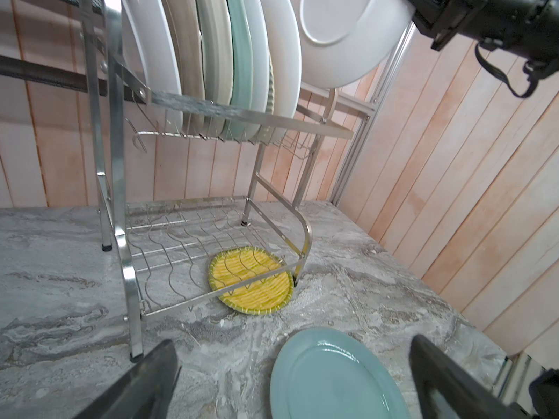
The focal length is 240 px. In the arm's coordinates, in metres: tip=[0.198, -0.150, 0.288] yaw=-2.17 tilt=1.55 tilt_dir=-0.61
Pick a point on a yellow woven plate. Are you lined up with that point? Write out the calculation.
Yellow woven plate: at (240, 264)
Spot straight below the gripper: below the picture
Offset right in the picture ≈ -0.034 m
Offset up in the picture ≈ 0.350 m
Picture right, in the arm's axes = (cos(yaw), sin(yaw)) = (cos(-2.17), sin(-2.17)) = (-0.564, -0.826)
Picture up, in the arm's axes = (-sin(yaw), cos(yaw)) = (0.826, -0.564)
Move = offset right * picture right + offset up * picture up = -0.034 * (-0.564, -0.826) + 0.350 * (0.826, -0.564) = (0.308, -0.169) m
Target = tip + move = (0.198, -0.150) + (0.308, -0.169) = (0.506, -0.319) m
Distance to move = sqrt(0.308^2 + (-0.169)^2) = 0.351 m
Lined up (within 0.02 m)? 0.351 >= 0.02, so no
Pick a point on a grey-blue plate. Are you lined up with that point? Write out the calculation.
Grey-blue plate: at (331, 380)
Spot straight below the gripper: below the picture
Offset right in the picture ≈ 0.155 m
Offset up in the picture ≈ 0.161 m
Picture right, in the arm's axes = (cos(yaw), sin(yaw)) = (cos(-2.17), sin(-2.17)) = (-0.564, -0.826)
Picture up, in the arm's axes = (-sin(yaw), cos(yaw)) = (0.826, -0.564)
Move = offset right * picture right + offset up * picture up = 0.155 * (-0.564, -0.826) + 0.161 * (0.826, -0.564) = (0.046, -0.219) m
Target = tip + move = (0.198, -0.150) + (0.046, -0.219) = (0.244, -0.369) m
Distance to move = sqrt(0.046^2 + (-0.219)^2) = 0.224 m
Lined up (within 0.02 m)? 0.224 >= 0.02, so no
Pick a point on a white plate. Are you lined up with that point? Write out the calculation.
White plate: at (349, 31)
Spot straight below the gripper: below the picture
Offset right in the picture ≈ 0.031 m
Offset up in the picture ≈ 0.285 m
Picture right, in the arm's axes = (cos(yaw), sin(yaw)) = (cos(-2.17), sin(-2.17)) = (-0.564, -0.826)
Picture up, in the arm's axes = (-sin(yaw), cos(yaw)) = (0.826, -0.564)
Move = offset right * picture right + offset up * picture up = 0.031 * (-0.564, -0.826) + 0.285 * (0.826, -0.564) = (0.218, -0.186) m
Target = tip + move = (0.198, -0.150) + (0.218, -0.186) = (0.416, -0.336) m
Distance to move = sqrt(0.218^2 + (-0.186)^2) = 0.287 m
Lined up (within 0.02 m)? 0.287 >= 0.02, so no
